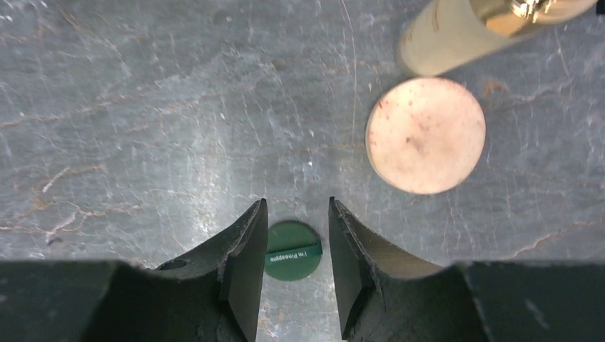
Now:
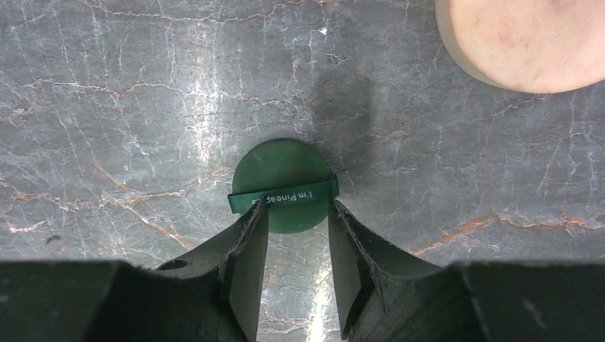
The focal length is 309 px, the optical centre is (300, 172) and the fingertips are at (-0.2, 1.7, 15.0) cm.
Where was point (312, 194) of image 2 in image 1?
[306, 253]
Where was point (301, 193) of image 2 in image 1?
[300, 252]
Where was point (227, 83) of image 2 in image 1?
[257, 190]
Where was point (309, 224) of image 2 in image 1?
[306, 274]
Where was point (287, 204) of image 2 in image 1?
[292, 260]
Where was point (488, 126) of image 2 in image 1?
[405, 211]
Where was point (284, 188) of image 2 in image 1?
[290, 249]
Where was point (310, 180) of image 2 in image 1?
[305, 244]
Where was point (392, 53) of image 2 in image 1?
[347, 173]
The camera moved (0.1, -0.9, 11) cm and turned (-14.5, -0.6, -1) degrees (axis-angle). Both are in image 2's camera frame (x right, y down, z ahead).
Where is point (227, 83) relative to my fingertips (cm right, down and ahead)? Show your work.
Same point in image 1: (257, 190)
Lens distortion: small
Without the rotation = (257, 190) rotated by (14.5, 0.6, 1) degrees = (260, 110)
Shift in x = 260 - 227 = 33 px
Pixels from centre = 260 - 300 = -40 px
Depth = (focal length · move right - pixels from centre · move ahead) / shift = (309 · 0.1 - (-40) · 11) / 33 = (30.9 - (-440)) / 33 = 470.9 / 33 = 14.3 cm
Right of the camera = (x - centre x) · depth / focal length = (227 - 300) · 14.3 / 309 = -3.4 cm
Down from the camera = (y - centre y) · depth / focal length = (83 - 172) · 14.3 / 309 = -4.1 cm
Offset = (right, down, depth) - fingertips = (-3.4, -4.1, 14.3) - (-0.2, 1.7, 15.0) = (-3.2, -5.8, -0.7) cm
If I closed now, would that point be between the fingertips? no
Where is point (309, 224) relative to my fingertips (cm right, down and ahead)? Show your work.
Same point in image 1: (306, 274)
Lens distortion: small
Without the rotation = (306, 274) rotated by (14.5, 0.6, 1) degrees = (308, 192)
Shift in y = 192 - 224 = -32 px
Pixels from centre = 192 - 172 = 20 px
Depth = (focal length · move down - pixels from centre · move ahead) / shift = (309 · (-0.9) - 20 · 11) / (-32) = (-278.1 - 220) / (-32) = -498.1 / (-32) = 15.6 cm
Right of the camera = (x - centre x) · depth / focal length = (309 - 300) · 15.6 / 309 = 0.5 cm
Down from the camera = (y - centre y) · depth / focal length = (224 - 172) · 15.6 / 309 = 2.6 cm
Offset = (right, down, depth) - fingertips = (0.5, 2.6, 15.6) - (-0.2, 1.7, 15.0) = (0.7, 0.9, 0.6) cm
If I closed now, would that point be between the fingertips? maybe
